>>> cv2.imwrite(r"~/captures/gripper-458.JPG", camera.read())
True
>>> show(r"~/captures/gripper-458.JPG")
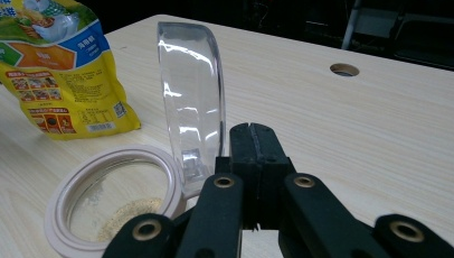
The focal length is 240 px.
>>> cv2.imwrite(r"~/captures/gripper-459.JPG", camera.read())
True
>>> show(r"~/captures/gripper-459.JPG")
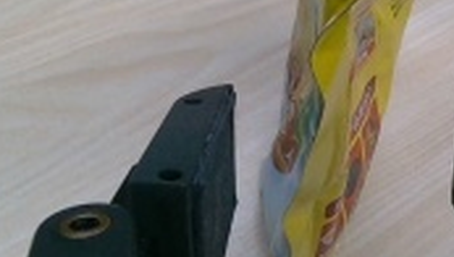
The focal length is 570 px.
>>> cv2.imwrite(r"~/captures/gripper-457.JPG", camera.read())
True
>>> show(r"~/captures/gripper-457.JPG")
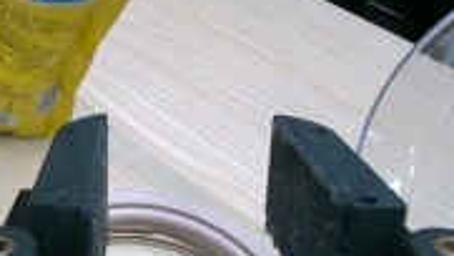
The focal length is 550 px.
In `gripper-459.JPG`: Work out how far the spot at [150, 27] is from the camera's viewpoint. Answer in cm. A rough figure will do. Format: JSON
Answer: {"value_cm": 25}
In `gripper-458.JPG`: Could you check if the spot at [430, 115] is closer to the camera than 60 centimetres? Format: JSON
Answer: {"value": true}
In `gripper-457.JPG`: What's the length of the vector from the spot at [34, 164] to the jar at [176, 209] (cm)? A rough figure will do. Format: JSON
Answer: {"value_cm": 15}
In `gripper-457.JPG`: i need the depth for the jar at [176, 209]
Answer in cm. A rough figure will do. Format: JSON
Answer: {"value_cm": 15}
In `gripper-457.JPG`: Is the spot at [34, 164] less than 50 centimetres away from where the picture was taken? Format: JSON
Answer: {"value": true}
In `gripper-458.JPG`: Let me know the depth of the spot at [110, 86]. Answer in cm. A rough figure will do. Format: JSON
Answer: {"value_cm": 28}
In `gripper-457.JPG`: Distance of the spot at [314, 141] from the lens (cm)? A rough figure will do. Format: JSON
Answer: {"value_cm": 10}
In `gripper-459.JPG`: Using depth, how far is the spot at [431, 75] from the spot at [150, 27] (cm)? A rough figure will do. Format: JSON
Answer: {"value_cm": 12}
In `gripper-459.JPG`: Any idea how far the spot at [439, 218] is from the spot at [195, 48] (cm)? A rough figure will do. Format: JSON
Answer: {"value_cm": 12}
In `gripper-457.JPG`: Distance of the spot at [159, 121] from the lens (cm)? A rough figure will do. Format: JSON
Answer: {"value_cm": 34}
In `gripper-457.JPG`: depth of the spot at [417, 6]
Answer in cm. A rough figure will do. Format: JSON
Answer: {"value_cm": 196}
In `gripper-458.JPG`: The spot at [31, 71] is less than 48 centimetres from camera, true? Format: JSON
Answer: {"value": true}
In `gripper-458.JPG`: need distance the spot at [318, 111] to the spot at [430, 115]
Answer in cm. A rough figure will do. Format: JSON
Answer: {"value_cm": 15}
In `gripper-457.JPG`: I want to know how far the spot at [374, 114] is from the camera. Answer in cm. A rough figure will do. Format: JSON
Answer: {"value_cm": 14}
